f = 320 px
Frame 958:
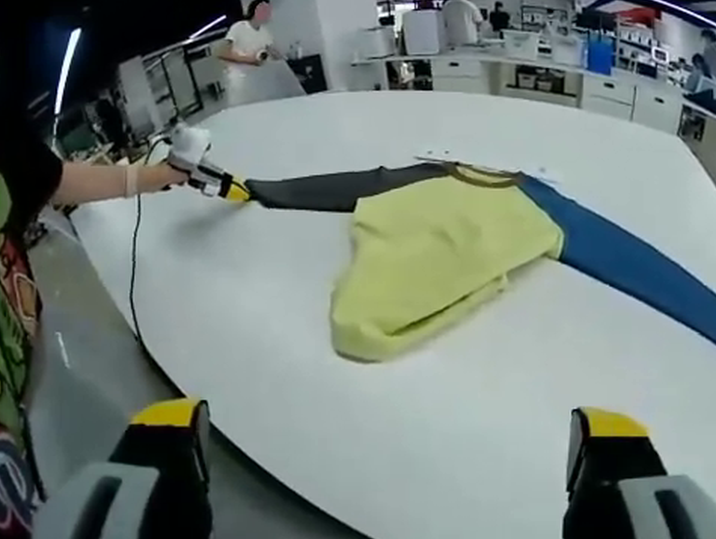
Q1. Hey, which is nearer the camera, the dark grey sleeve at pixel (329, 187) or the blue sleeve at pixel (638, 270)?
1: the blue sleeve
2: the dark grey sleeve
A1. 1

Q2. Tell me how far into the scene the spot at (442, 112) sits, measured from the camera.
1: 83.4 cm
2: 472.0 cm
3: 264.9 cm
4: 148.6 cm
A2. 1

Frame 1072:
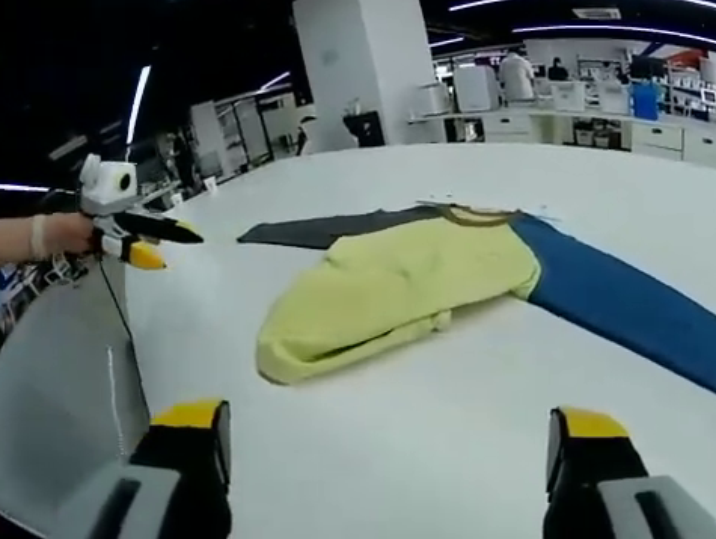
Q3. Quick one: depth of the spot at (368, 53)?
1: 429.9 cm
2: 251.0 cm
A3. 2

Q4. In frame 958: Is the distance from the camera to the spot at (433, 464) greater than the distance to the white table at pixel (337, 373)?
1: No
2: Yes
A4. 1

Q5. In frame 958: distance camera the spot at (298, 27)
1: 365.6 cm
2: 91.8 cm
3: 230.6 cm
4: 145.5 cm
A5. 3

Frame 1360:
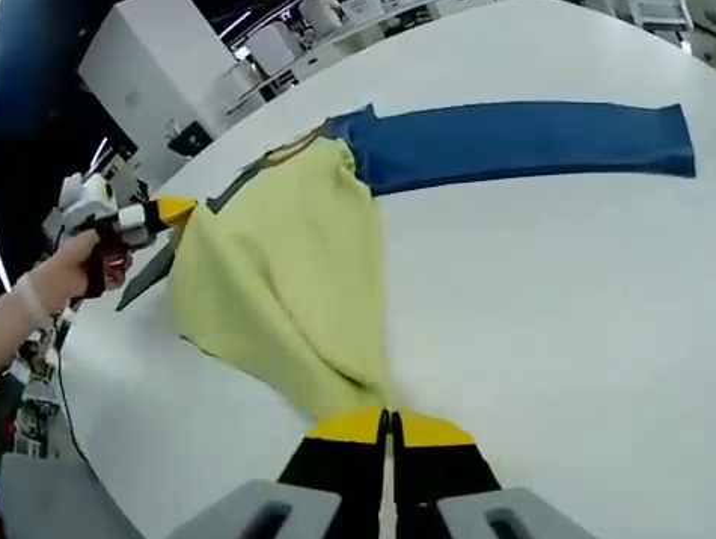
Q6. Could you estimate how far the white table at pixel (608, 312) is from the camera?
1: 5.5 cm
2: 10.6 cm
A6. 2

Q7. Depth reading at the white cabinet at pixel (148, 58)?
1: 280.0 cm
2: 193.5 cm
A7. 2

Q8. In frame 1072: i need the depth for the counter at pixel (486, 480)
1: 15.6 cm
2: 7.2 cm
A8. 1

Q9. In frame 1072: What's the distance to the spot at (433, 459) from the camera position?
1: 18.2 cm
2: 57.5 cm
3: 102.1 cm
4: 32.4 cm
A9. 1

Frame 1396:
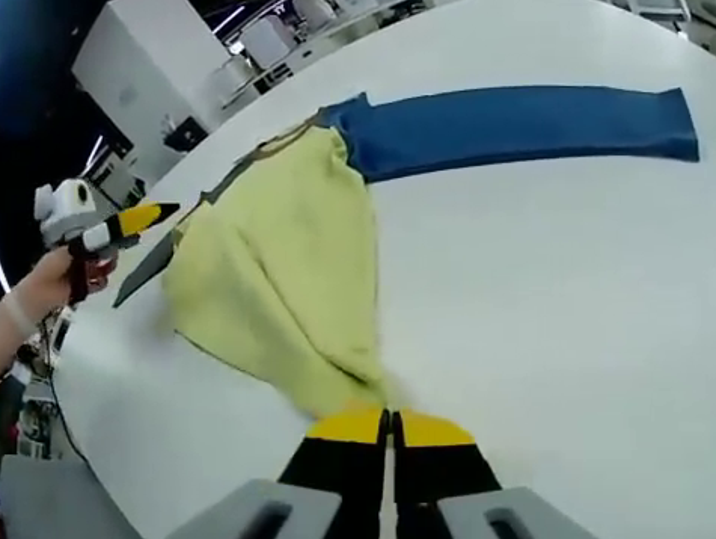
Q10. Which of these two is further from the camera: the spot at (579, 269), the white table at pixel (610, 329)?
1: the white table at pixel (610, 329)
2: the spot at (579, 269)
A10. 2

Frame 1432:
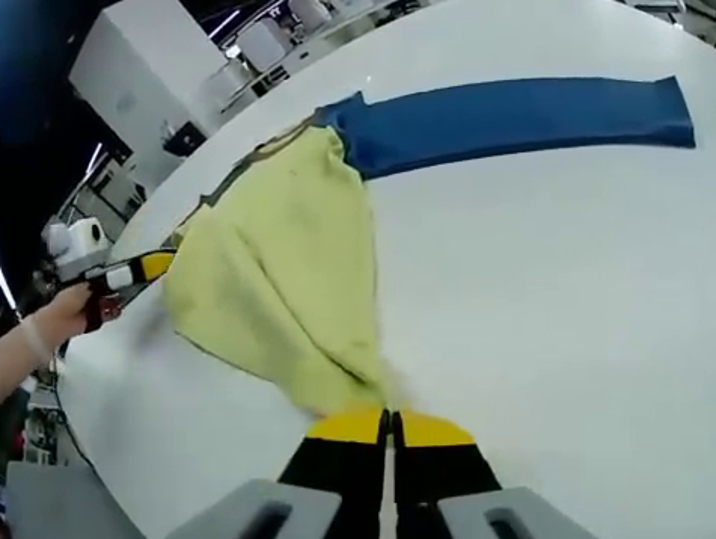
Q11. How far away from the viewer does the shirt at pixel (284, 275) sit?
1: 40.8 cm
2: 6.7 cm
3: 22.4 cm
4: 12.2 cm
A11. 3

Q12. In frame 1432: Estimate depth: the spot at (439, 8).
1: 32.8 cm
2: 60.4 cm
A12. 2

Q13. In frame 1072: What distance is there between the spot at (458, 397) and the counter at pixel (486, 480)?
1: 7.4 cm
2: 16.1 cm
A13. 1

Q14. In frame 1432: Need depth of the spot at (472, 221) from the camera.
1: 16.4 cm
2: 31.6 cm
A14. 1

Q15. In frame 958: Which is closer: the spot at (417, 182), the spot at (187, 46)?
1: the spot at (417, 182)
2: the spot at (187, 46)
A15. 1

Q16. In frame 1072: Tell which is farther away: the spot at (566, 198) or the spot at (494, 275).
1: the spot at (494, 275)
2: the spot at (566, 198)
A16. 2

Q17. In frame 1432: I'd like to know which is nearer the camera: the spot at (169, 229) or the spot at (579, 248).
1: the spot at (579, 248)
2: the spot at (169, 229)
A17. 1

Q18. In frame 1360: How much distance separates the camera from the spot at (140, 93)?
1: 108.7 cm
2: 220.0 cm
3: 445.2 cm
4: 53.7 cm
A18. 2

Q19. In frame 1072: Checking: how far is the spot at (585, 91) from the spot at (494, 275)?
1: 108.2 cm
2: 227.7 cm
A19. 2

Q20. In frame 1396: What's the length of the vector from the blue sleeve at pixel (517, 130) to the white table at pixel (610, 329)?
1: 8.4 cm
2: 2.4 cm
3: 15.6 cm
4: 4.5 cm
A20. 3

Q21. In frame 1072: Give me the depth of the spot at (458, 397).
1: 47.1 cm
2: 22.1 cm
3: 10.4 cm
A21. 2

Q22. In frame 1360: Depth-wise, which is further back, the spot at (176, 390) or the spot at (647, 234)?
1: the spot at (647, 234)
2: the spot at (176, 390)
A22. 2

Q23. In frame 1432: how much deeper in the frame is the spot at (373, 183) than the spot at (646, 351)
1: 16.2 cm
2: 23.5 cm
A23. 1

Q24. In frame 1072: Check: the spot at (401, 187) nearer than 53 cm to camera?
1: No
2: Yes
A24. 1

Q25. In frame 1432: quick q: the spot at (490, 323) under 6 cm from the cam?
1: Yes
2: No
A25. 2

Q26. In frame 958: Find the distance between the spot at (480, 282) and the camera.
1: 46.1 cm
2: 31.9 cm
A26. 2

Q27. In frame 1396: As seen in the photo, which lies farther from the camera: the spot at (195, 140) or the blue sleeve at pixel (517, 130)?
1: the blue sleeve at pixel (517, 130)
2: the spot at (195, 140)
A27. 2

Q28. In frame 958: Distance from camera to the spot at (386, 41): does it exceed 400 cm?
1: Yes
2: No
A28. 2

